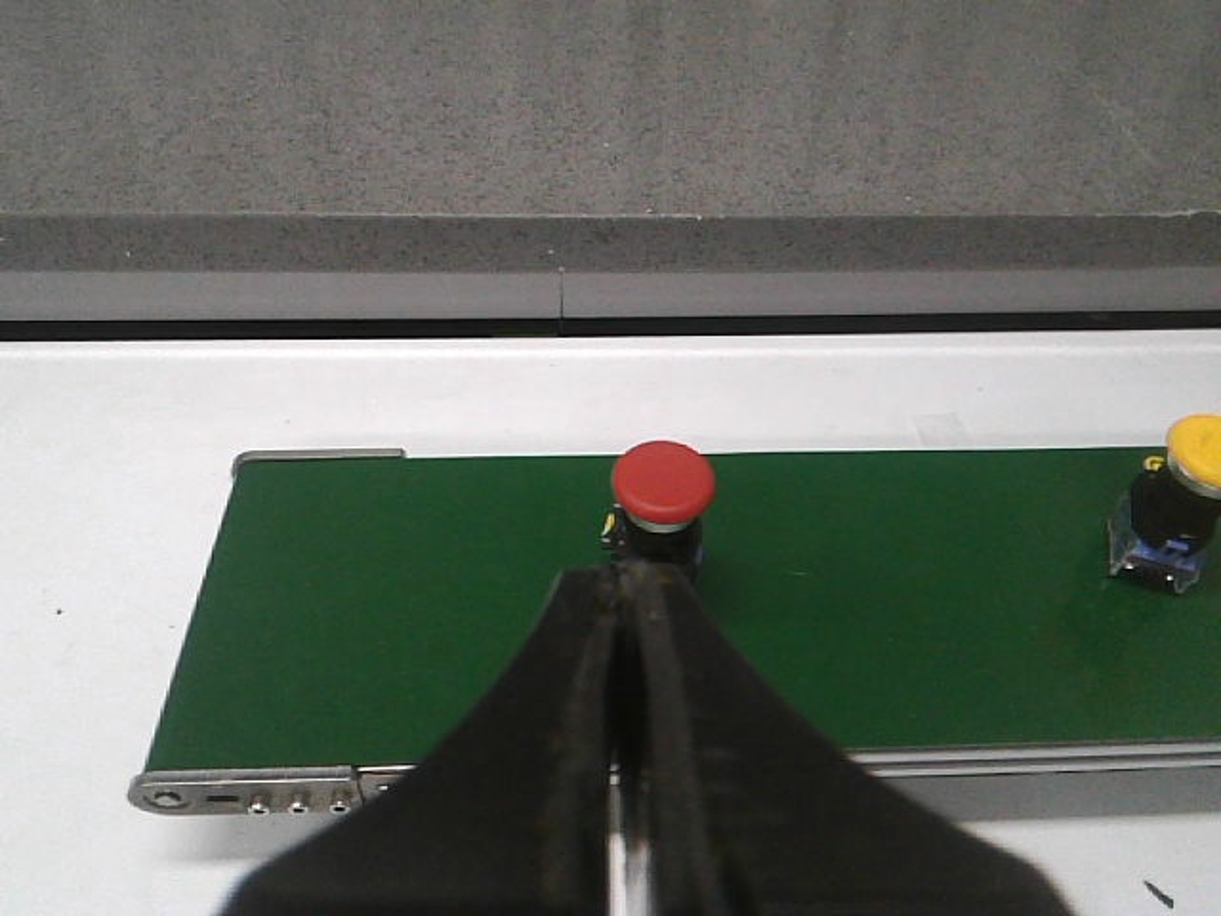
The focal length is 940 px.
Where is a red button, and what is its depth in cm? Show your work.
Location: (662, 481)
Edges: (613, 482), (714, 482)
Apparent span = 714 - 613 = 101 px
Real span ≈ 3.9 cm
Depth = focal length × real span / apparent span = 940 × 3.9 / 101 = 36.3 cm
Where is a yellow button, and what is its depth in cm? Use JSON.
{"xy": [1193, 439], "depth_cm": 37.9}
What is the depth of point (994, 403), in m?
0.579
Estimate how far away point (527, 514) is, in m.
0.425
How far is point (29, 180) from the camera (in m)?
0.547
